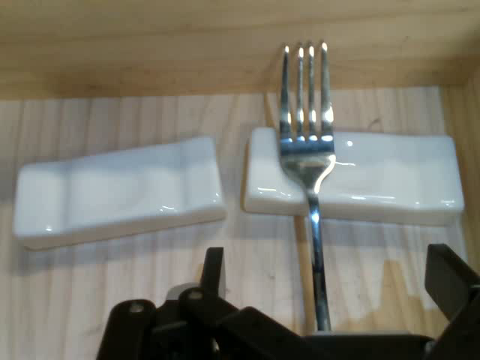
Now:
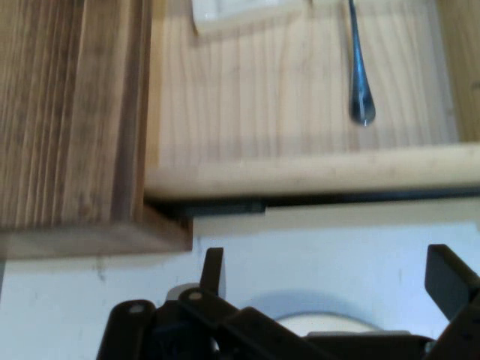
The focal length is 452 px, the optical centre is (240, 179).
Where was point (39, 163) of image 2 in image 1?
out of view
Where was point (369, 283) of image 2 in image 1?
out of view
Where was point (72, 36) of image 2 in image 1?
out of view
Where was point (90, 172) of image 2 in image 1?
out of view
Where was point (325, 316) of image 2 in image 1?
out of view
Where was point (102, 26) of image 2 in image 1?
out of view
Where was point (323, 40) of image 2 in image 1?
[262, 287]
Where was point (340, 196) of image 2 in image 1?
out of view
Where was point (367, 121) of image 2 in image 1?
out of view
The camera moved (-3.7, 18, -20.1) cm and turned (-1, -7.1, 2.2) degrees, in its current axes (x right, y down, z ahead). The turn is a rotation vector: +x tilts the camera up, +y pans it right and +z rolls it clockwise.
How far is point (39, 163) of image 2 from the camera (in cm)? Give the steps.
Same point in image 1: out of view, so can't triangulate
Depth by eye ≈ 31.4 cm
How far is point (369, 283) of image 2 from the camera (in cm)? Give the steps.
Same point in image 1: out of view, so can't triangulate
Depth by eye ≈ 37.9 cm
